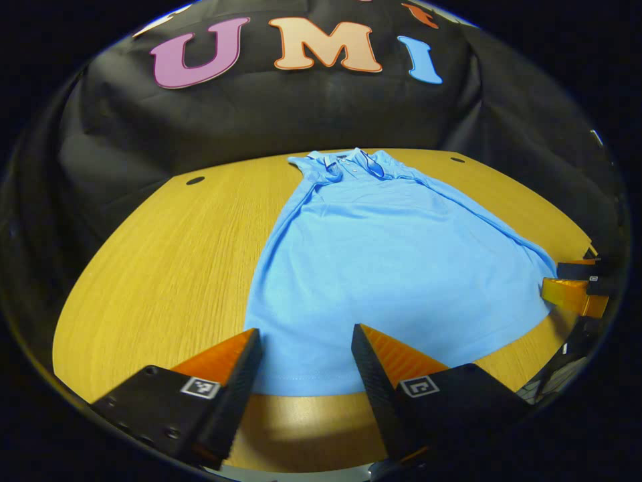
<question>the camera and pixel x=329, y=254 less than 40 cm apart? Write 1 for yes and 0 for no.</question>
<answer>1</answer>
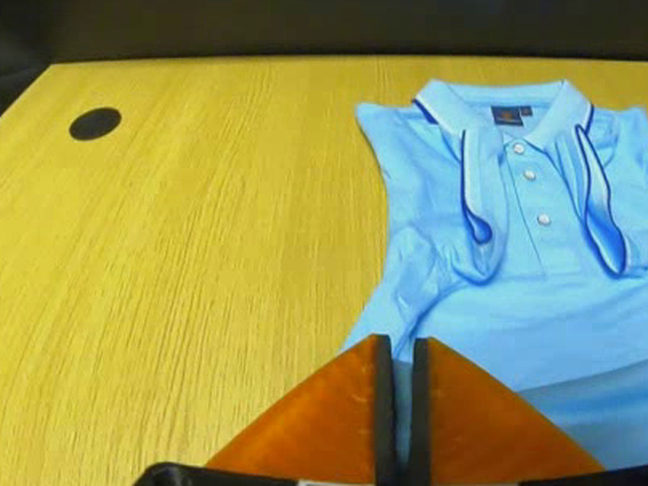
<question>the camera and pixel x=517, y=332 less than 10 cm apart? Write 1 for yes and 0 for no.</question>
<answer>0</answer>
